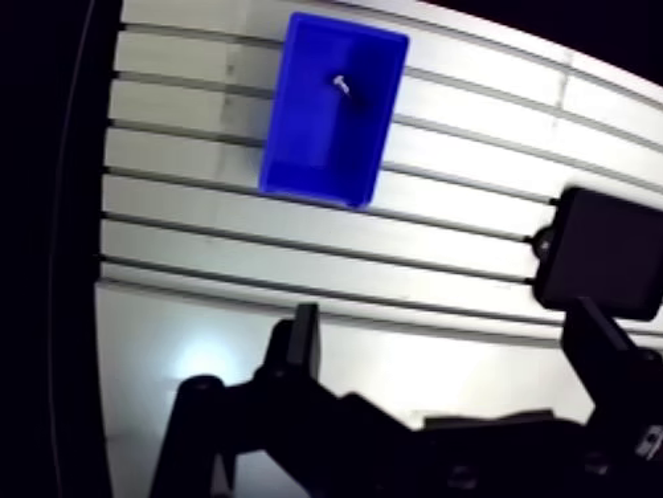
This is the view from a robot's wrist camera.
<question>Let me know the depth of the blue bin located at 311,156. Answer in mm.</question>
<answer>About 502 millimetres.</answer>
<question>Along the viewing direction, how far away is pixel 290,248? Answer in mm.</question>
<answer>It's roughly 537 millimetres from the lens.</answer>
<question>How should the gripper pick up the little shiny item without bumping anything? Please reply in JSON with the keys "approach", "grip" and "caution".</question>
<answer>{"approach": "come straight down from above with the fingers nearly closed", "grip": "pinch it gently across its narrow side", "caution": "keep clear of the walls around it"}</answer>
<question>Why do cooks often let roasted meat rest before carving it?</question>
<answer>Resting helps the meat hold on to more of its juices when it is cut.</answer>
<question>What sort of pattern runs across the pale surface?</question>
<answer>It has long, dark, roughly parallel grooves running across it.</answer>
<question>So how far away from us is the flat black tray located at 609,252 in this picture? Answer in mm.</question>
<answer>It's roughly 558 millimetres from the lens.</answer>
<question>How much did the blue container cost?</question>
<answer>I can't tell its price from a photo.</answer>
